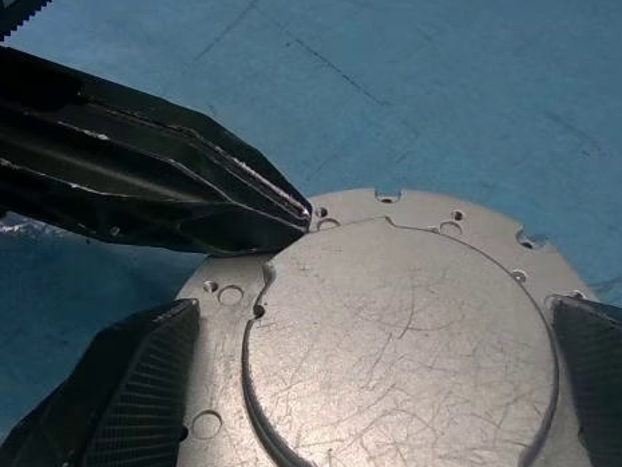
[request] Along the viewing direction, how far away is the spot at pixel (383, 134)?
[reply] 201 mm
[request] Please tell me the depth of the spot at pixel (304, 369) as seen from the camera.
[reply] 90 mm
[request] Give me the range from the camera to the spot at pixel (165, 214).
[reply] 106 mm
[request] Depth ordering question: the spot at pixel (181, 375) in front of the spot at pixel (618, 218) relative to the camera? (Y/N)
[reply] Y
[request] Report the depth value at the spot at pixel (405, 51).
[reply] 235 mm
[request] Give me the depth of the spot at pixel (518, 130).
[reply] 206 mm
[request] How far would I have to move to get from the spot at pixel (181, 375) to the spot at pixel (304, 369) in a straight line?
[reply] 21 mm
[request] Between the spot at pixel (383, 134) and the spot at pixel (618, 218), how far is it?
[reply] 88 mm
